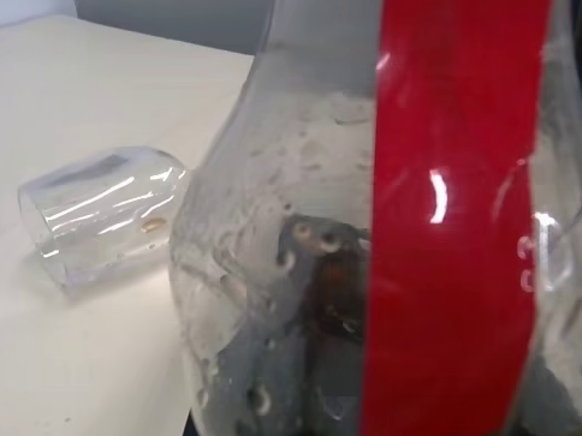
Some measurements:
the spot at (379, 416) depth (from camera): 7.0 cm.
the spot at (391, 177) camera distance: 10.5 cm.
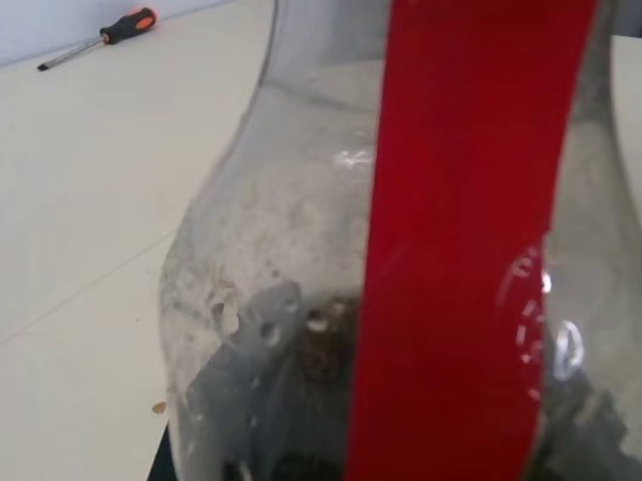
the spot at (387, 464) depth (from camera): 6.7 cm.
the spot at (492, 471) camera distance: 6.3 cm.
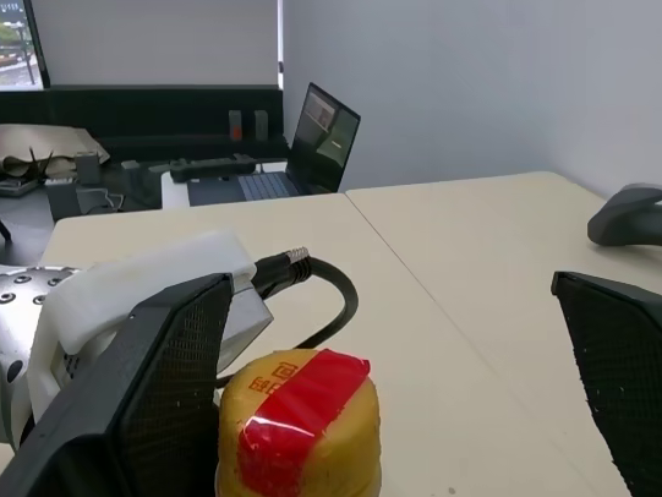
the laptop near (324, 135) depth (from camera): 92.2 cm.
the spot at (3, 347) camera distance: 17.0 cm.
